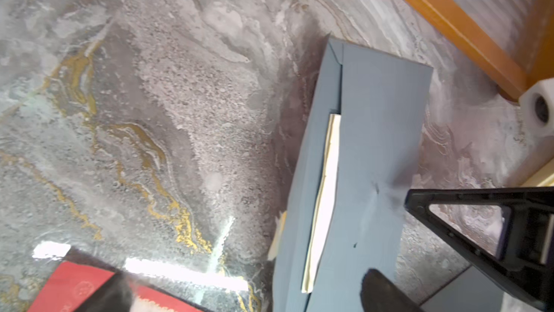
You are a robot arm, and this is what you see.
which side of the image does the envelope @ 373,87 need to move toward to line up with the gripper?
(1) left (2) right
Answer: 1
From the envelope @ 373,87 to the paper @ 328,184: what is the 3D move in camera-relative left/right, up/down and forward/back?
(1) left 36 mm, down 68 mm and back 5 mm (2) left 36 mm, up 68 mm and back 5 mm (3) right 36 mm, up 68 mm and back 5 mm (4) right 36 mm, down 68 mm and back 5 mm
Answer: 1
